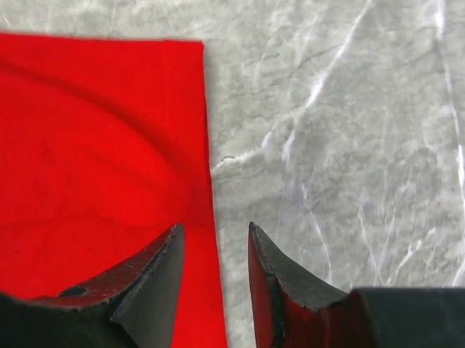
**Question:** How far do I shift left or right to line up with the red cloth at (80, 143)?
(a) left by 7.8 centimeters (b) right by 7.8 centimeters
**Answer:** (a) left by 7.8 centimeters

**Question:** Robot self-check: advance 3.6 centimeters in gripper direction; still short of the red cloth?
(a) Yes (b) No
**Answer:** (a) Yes

